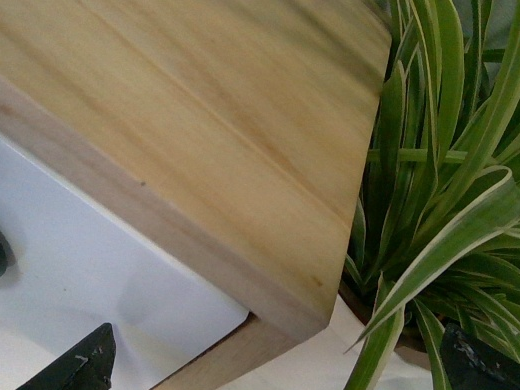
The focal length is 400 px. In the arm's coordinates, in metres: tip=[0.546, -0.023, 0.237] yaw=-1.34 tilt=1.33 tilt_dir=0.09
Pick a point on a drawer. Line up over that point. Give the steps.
Drawer: at (69, 271)
Where the gripper would land: (269, 334)
Error right in the image ≈ -0.049 m
Error up in the image ≈ 0.009 m
Image right, in the arm's axes = (cos(yaw), sin(yaw)) = (cos(-1.34), sin(-1.34)) = (0.229, -0.973)
Image up, in the arm's axes = (-sin(yaw), cos(yaw)) = (0.973, 0.229)
Move = error right * image right + error up * image up = -0.049 * (0.229, -0.973) + 0.009 * (0.973, 0.229) = (-0.002, 0.050) m
Target = tip + move = (0.546, -0.023) + (-0.002, 0.050) = (0.544, 0.027) m
Distance to move = sqrt((-0.002)^2 + 0.050^2) = 0.050 m
Lined up already (within 0.02 m)? 0.050 >= 0.02, so no
